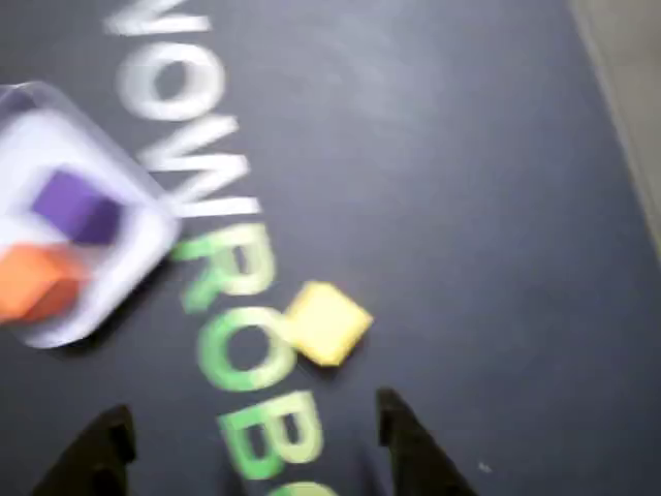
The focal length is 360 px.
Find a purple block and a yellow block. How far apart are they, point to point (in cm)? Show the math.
Purple block: pixel (73, 205), depth ≈ 16.1 cm
Yellow block: pixel (325, 321), depth ≈ 15.4 cm
Difference in the image plane ≈ 12.4 cm
Depth difference = 16.1 − 15.4 = 0.7 cm
Total distance = √(difference in the image plane² + depth difference²) = √(12.4² + 0.7²) = 12.4 cm
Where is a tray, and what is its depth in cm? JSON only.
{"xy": [151, 221], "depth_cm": 18.0}
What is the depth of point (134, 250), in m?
0.18
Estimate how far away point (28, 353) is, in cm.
17.0
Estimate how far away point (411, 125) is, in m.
0.18
